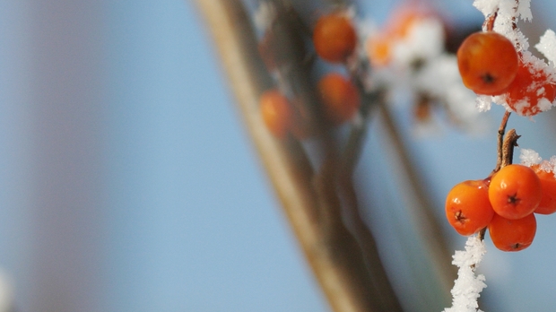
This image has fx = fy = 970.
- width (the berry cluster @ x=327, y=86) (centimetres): 2
